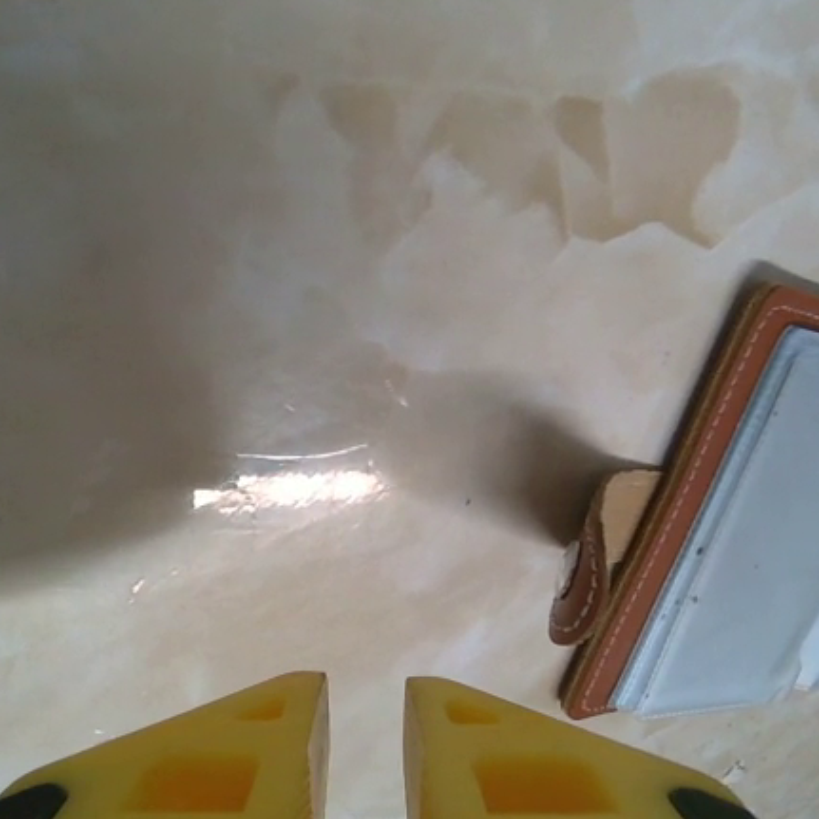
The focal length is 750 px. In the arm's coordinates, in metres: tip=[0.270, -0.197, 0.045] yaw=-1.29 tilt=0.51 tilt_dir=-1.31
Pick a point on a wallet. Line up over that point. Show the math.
Wallet: at (802, 534)
Where the gripper would land: (268, 572)
Offset right in the picture: about 0.127 m
Offset up in the picture: about -0.024 m (measured in the arm's xy plane; from this camera angle, the point appears above the landing spot)
Picture right, in the arm's axes = (cos(yaw), sin(yaw)) = (cos(-1.29), sin(-1.29)) = (0.277, -0.961)
Picture up, in the arm's axes = (-sin(yaw), cos(yaw)) = (0.961, 0.277)
Move = offset right * picture right + offset up * picture up = 0.127 * (0.277, -0.961) + (-0.024) * (0.961, 0.277) = (0.012, -0.129) m
Goal = tip + move = (0.270, -0.197) + (0.012, -0.129) = (0.282, -0.326) m
Length of the move = sqrt(0.012^2 + (-0.129)^2) = 0.130 m
Lined up before moving (within 0.02 m)? 0.130 >= 0.02, so no
